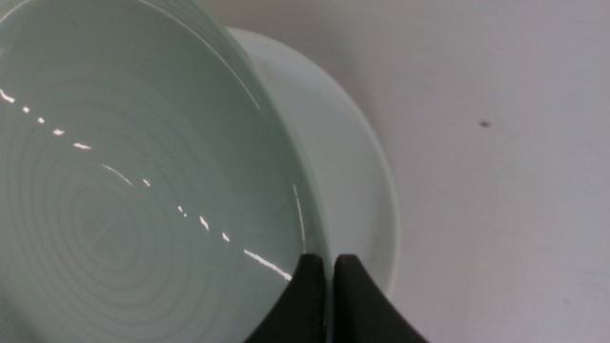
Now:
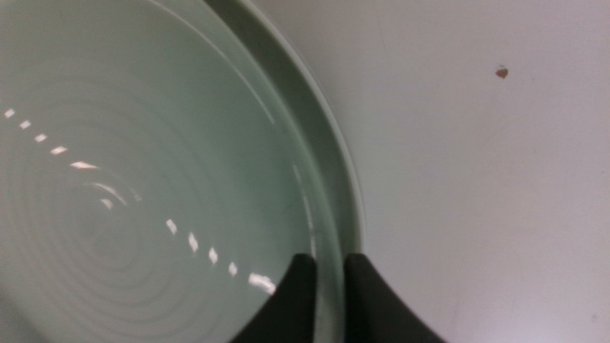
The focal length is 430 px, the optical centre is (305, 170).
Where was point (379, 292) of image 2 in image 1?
on the gripper
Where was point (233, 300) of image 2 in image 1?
hidden
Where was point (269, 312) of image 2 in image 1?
on the gripper
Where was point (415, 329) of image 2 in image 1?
on the gripper
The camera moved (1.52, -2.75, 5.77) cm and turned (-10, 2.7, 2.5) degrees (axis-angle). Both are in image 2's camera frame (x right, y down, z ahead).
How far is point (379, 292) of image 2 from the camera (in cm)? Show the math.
Match in image 1: it moves with the camera, so can't triangulate
Estimated depth ≈ 9.4 cm
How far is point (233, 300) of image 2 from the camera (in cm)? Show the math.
Match in image 1: hidden, so can't triangulate
Estimated depth ≈ 15.5 cm
